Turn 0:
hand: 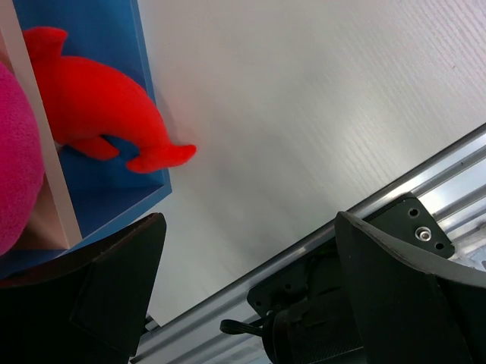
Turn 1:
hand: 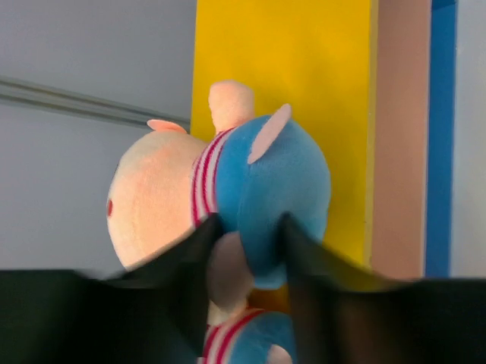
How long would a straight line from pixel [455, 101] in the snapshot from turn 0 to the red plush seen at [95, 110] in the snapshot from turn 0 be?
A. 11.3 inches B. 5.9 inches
A
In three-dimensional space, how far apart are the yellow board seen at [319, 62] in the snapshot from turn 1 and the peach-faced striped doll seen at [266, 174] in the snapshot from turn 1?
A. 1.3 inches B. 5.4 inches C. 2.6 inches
B
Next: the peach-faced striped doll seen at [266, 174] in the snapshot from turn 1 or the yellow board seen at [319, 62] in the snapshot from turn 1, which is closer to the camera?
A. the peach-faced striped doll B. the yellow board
A
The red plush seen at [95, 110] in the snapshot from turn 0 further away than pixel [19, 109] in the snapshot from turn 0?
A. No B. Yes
B
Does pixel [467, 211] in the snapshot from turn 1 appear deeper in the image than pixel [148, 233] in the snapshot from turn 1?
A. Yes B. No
A
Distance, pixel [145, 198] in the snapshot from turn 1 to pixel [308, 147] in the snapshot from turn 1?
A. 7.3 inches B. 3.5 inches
B
